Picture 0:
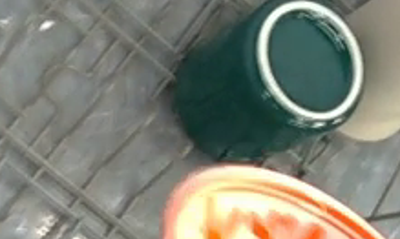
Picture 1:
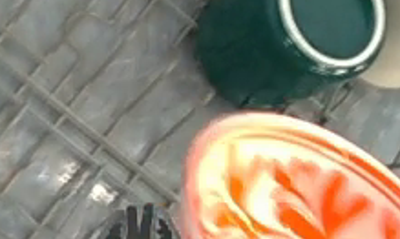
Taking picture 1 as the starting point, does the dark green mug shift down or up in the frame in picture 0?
Down.
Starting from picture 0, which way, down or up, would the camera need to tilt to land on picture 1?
Down.
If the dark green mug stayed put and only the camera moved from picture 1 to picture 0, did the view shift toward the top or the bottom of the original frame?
The top.
